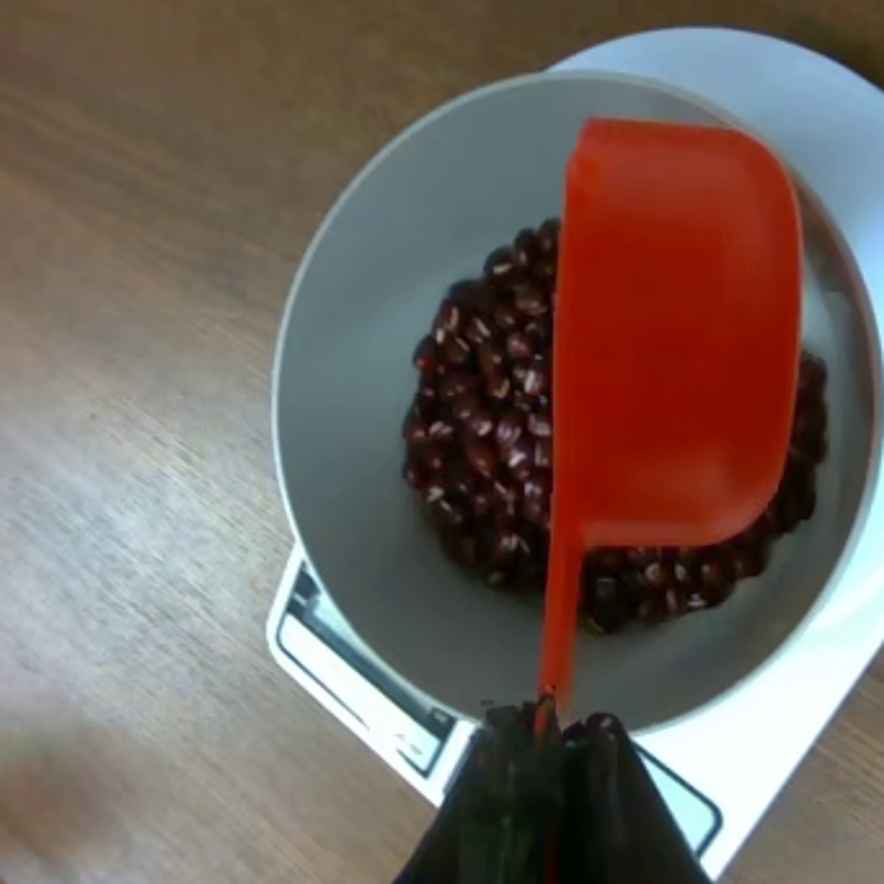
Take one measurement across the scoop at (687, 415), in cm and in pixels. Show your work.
Real size ~ 2.8 cm
Opposite edges: (553, 410), (788, 420)
Apparent size = sqrt((788 - 553)**2 + (420 - 410)**2) = 235 px
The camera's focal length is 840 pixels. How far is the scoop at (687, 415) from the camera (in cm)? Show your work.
Depth = focal length * real size / apparent size = 840 * 2.8 / 235 = 10.0 cm
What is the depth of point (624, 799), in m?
0.071
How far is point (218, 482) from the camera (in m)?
0.298
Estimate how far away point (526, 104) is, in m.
0.155
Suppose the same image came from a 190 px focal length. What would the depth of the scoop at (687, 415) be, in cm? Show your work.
Depth = focal length * real size / apparent size = 190 * 2.8 / 235 = 2.3 cm
